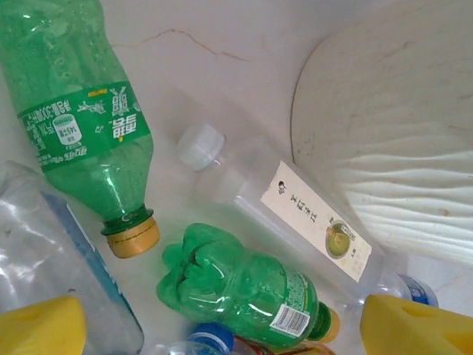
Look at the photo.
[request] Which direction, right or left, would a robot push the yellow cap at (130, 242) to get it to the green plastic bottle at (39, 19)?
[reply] left
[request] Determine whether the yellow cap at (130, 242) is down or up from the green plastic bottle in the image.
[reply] down
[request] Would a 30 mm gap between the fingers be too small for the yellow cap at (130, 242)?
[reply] no
